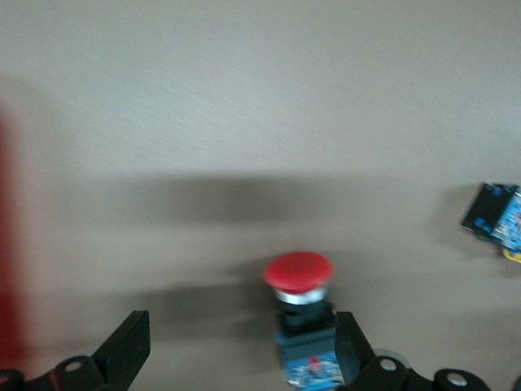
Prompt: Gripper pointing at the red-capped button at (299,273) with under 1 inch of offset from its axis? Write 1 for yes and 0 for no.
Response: 0

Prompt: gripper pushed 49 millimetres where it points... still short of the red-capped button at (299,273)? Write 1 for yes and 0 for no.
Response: 0

